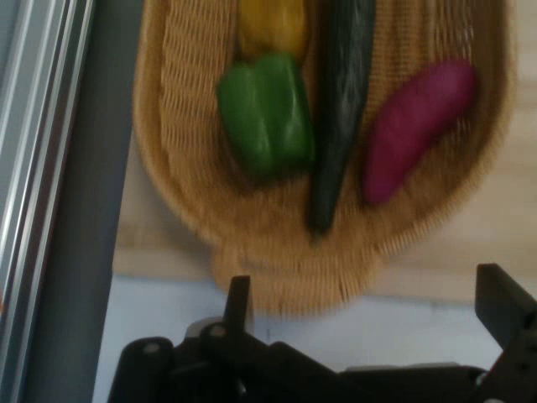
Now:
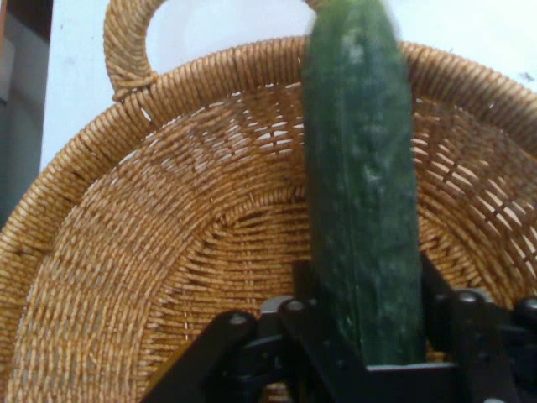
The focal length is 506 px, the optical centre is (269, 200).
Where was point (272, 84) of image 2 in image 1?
out of view
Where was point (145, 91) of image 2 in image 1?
out of view
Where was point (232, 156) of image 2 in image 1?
out of view
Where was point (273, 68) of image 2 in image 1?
out of view
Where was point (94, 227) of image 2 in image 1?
out of view
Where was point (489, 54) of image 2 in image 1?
out of view
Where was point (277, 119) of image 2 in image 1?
out of view
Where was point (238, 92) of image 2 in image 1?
out of view
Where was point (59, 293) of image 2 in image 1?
out of view
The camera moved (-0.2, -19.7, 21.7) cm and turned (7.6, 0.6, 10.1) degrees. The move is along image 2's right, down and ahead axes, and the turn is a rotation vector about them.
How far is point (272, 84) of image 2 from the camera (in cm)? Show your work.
In image 1: out of view, so can't triangulate
Depth ≈ 22.0 cm
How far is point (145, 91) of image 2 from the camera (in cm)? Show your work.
In image 1: out of view, so can't triangulate
Depth ≈ 21.5 cm
